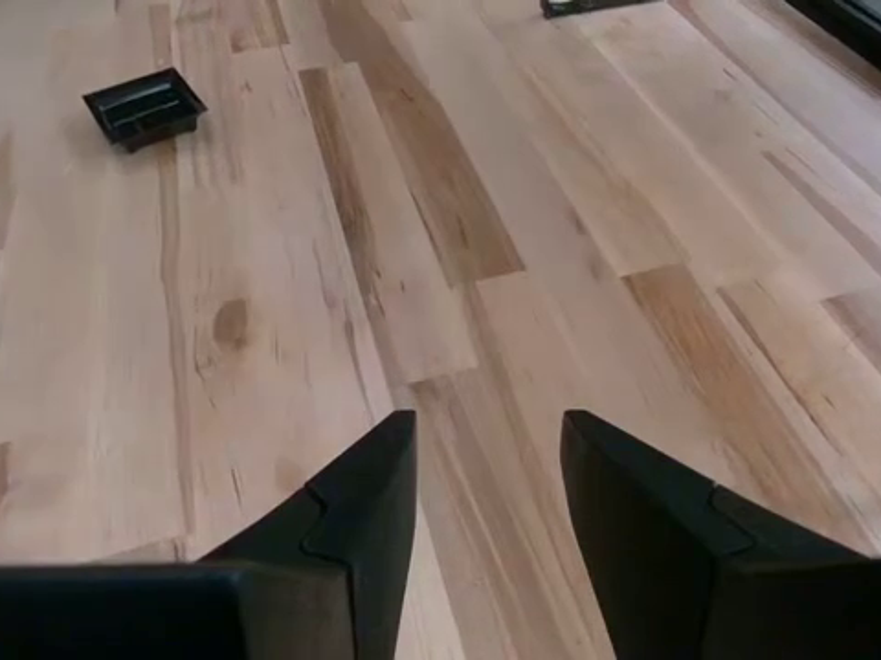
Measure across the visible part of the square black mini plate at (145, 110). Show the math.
Physical size ≈ 6.1 cm
Edges: (99, 127), (193, 94)
Size in the image = √((193 − 99)² + (127 − 94)²) = 100 px
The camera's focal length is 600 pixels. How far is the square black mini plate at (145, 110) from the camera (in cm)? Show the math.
Depth = focal length × physical size ÷ size in the image = 600 × 6.1 ÷ 100 = 36.6 cm
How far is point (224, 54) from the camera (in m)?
0.444
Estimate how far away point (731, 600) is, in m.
0.055
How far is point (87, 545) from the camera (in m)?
0.230
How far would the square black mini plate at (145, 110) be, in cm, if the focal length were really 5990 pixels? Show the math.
Depth = focal length × physical size ÷ size in the image = 5990 × 6.1 ÷ 100 = 365.4 cm
